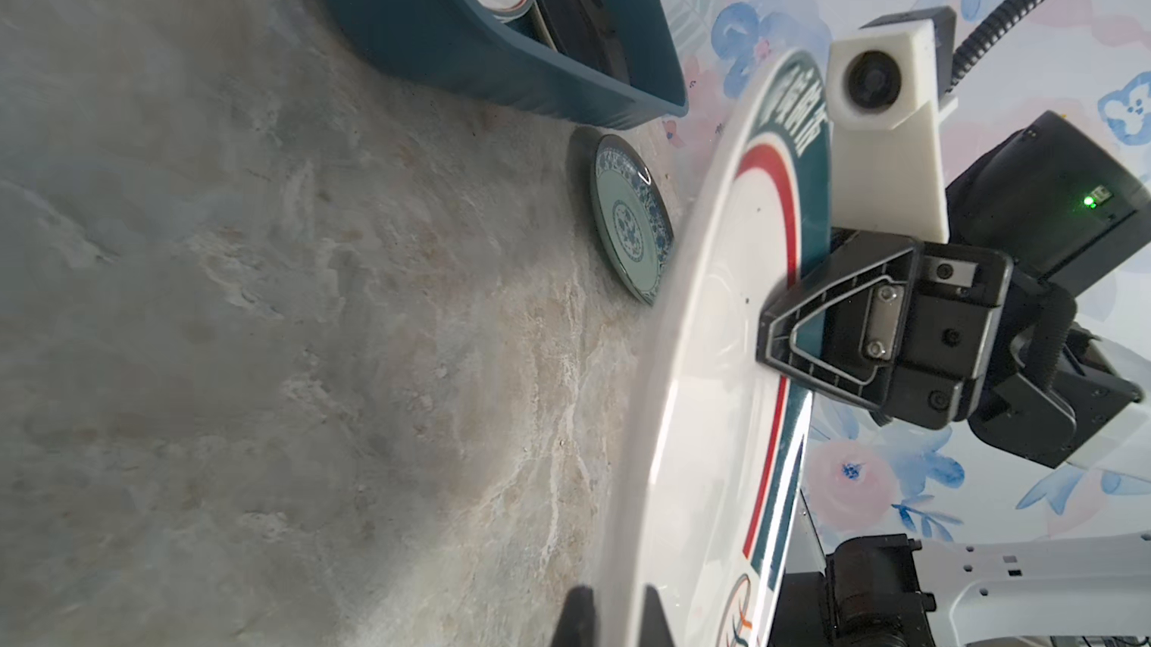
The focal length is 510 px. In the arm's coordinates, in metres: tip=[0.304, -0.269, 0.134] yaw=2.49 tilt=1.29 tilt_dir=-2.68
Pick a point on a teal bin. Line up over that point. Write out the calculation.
Teal bin: pixel (415, 23)
Going straight down, the gripper lands at: (275, 628)
Offset right in the picture ≈ -0.038 m (measured in the arm's xy plane; from this camera angle, the point appears right of the landing spot)
Offset up in the picture ≈ 0.202 m
Picture right, in the arm's axes = (cos(yaw), sin(yaw)) = (cos(2.49), sin(2.49)) = (-0.795, 0.606)
Picture up, in the arm's axes = (-sin(yaw), cos(yaw)) = (-0.606, -0.795)
Move = offset right * picture right + offset up * picture up = -0.038 * (-0.795, 0.606) + 0.202 * (-0.606, -0.795) = (-0.092, -0.184) m
Target = tip + move = (0.304, -0.269) + (-0.092, -0.184) = (0.212, -0.453) m
Distance to move = sqrt((-0.092)^2 + (-0.184)^2) = 0.206 m
Lined up before the move (within 0.02 m)? 0.206 >= 0.02, so no
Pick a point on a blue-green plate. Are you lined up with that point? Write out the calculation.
Blue-green plate: pixel (633, 222)
Going straight down, the gripper lands at: (275, 628)
Offset right in the picture ≈ 0.208 m
Offset up in the picture ≈ 0.308 m
Picture right, in the arm's axes = (cos(yaw), sin(yaw)) = (cos(2.49), sin(2.49)) = (-0.795, 0.606)
Picture up, in the arm's axes = (-sin(yaw), cos(yaw)) = (-0.606, -0.795)
Move = offset right * picture right + offset up * picture up = 0.208 * (-0.795, 0.606) + 0.308 * (-0.606, -0.795) = (-0.352, -0.119) m
Target = tip + move = (0.304, -0.269) + (-0.352, -0.119) = (-0.048, -0.388) m
Distance to move = sqrt((-0.352)^2 + (-0.119)^2) = 0.372 m
Lined up (within 0.02 m)? 0.372 >= 0.02, so no
